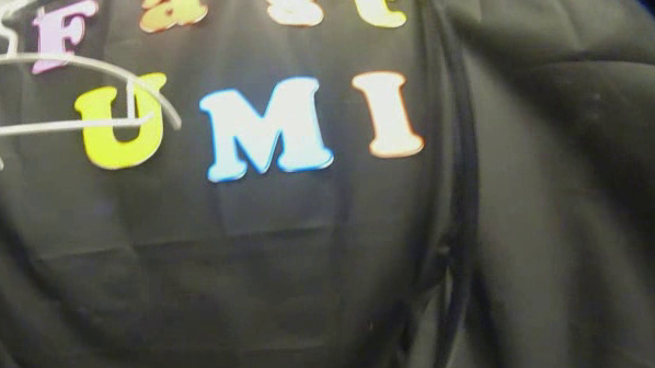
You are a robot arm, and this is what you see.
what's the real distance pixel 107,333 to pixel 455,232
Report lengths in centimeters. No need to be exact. 105 centimeters
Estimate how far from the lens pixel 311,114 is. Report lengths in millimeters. 955 millimeters
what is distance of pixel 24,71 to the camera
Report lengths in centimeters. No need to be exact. 79 centimeters
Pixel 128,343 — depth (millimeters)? 760 millimeters
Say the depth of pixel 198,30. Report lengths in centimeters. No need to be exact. 96 centimeters
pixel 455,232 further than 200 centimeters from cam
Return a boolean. false
